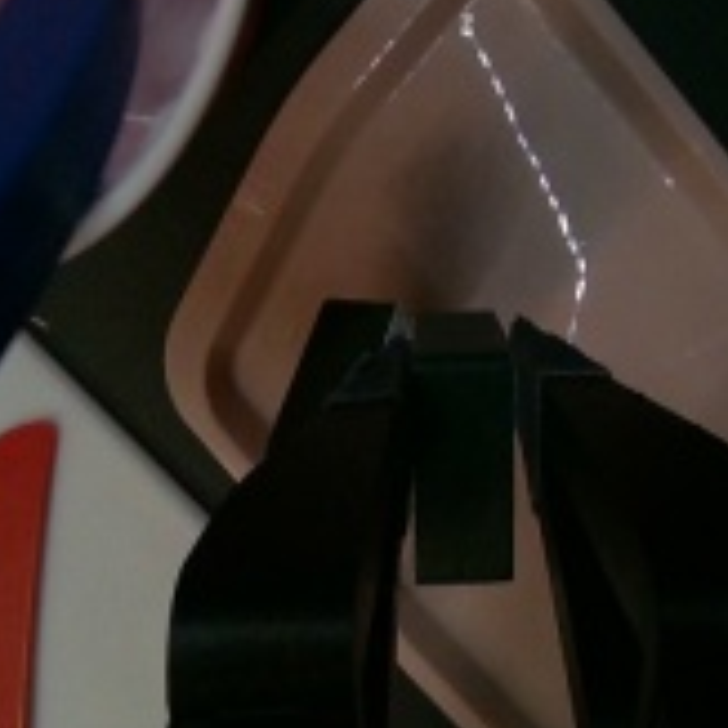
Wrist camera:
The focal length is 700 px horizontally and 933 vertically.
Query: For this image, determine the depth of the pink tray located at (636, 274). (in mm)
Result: 205
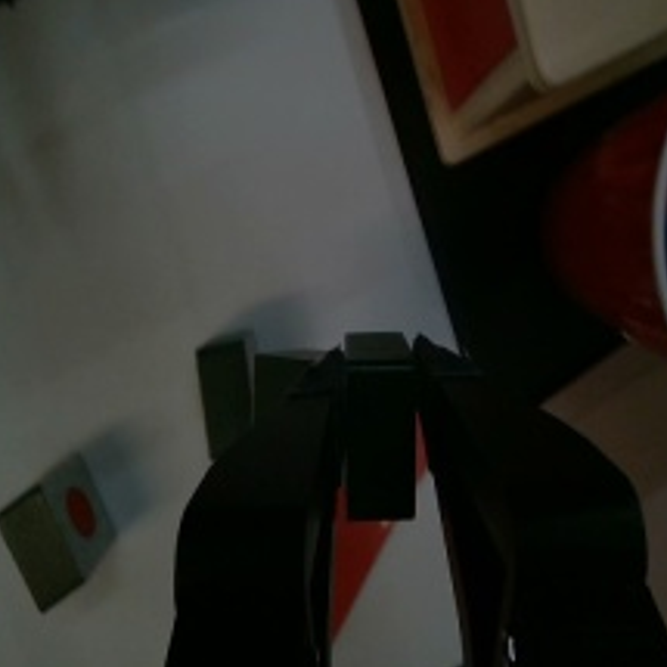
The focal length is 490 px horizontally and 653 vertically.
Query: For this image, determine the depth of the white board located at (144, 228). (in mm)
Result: 234
